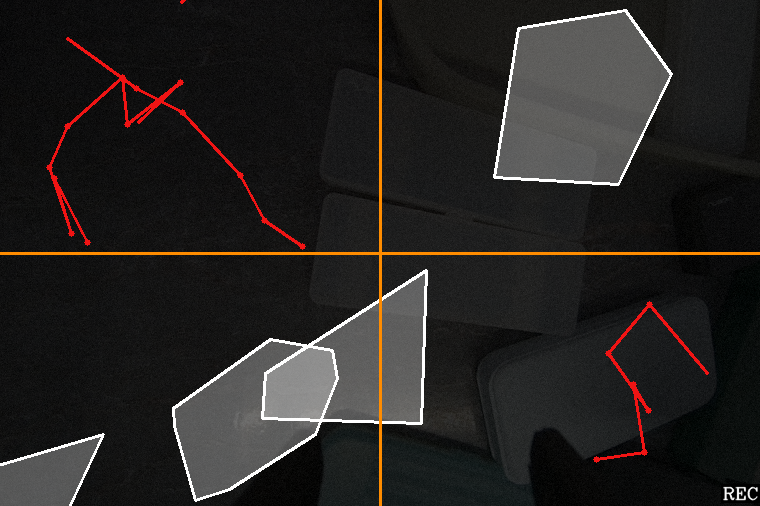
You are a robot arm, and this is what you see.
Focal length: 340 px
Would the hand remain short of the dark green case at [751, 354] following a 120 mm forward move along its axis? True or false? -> true
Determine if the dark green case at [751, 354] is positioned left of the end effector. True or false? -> false
